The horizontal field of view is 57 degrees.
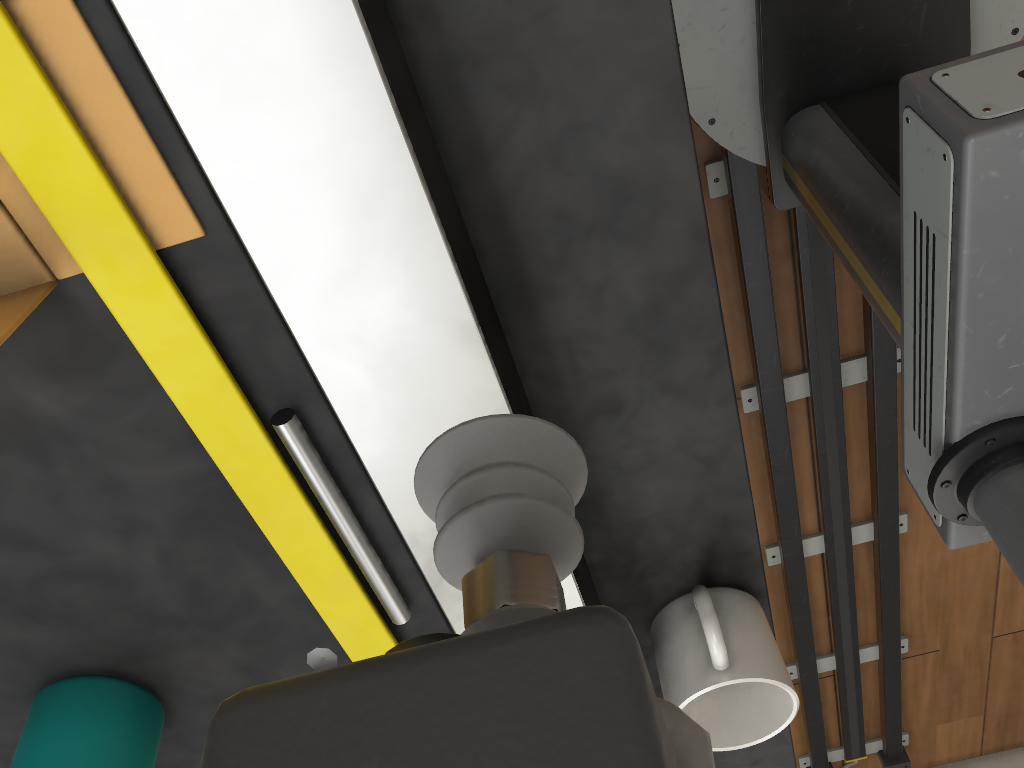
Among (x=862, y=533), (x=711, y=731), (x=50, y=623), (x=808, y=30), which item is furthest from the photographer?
(x=862, y=533)

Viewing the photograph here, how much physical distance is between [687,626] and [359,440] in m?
0.320

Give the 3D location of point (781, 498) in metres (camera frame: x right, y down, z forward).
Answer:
(0.529, 0.225, 1.845)

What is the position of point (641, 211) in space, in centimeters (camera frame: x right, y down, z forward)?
(6.6, -8.8, 48.1)

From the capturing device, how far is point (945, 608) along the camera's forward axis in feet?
7.229

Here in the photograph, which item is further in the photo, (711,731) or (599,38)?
(711,731)

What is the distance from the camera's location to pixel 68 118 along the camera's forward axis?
1.094ft

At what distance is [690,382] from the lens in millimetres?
558

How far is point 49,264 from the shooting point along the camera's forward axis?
1.233ft

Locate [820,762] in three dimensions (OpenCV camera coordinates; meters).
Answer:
(0.831, 1.019, 2.533)

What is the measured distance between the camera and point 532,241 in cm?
48.6

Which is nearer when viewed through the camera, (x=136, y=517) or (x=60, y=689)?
(x=136, y=517)

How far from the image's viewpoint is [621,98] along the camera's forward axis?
442 mm

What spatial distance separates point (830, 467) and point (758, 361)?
344mm

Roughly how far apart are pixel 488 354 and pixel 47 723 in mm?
333

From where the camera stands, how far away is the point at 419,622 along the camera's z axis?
549 mm

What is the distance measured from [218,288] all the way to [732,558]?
42.2 cm

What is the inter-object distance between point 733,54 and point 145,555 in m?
0.847

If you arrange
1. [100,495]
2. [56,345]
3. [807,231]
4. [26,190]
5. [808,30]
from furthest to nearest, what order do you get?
[807,231] → [808,30] → [100,495] → [56,345] → [26,190]

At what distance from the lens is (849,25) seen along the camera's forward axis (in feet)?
3.372

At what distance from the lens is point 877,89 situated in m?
1.071

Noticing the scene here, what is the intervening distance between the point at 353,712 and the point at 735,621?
63.2 centimetres

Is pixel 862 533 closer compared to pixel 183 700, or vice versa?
pixel 183 700
